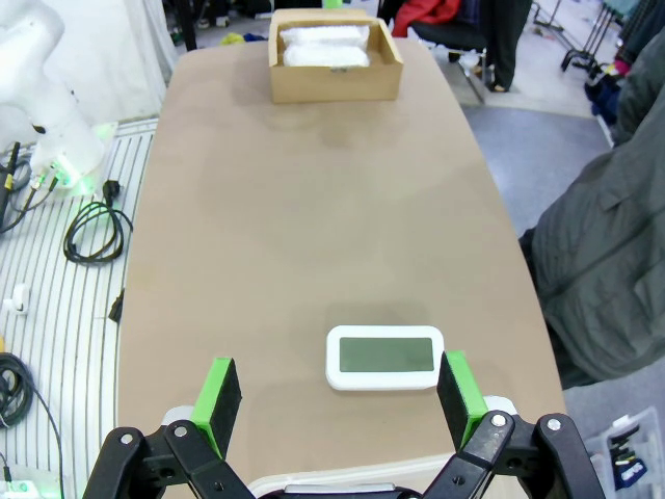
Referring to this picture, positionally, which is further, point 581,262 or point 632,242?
point 581,262

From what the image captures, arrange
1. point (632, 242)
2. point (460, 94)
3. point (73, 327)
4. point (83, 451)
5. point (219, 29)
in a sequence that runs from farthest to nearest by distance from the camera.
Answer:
point (219, 29), point (460, 94), point (73, 327), point (83, 451), point (632, 242)

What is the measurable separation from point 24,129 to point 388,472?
2.262 metres

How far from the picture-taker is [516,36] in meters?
1.800

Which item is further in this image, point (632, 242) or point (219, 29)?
point (219, 29)

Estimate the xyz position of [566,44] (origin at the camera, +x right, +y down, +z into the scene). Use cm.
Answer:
(227.5, -207.6, 276.3)

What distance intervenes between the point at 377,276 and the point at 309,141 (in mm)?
270

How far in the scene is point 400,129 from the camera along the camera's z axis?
0.655 m

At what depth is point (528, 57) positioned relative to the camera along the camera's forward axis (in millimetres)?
2506

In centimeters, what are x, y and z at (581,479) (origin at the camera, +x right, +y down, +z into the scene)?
(5.9, 5.3, 6.5)

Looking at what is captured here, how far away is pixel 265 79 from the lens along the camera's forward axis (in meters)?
0.715

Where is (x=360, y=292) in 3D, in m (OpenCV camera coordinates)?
(0.036, 0.046, 0.502)

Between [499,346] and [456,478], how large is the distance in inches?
17.53

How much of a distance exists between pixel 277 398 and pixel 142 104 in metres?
1.916

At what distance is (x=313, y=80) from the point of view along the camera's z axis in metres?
0.635

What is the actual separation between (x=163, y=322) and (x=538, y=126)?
2386 millimetres

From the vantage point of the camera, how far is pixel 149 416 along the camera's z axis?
0.409m

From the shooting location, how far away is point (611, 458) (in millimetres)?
1122

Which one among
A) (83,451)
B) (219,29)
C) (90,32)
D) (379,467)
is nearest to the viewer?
(379,467)

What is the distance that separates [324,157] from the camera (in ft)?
2.012

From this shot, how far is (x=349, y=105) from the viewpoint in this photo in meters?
0.680

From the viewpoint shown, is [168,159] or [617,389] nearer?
[168,159]

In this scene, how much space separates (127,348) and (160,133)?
0.403 m
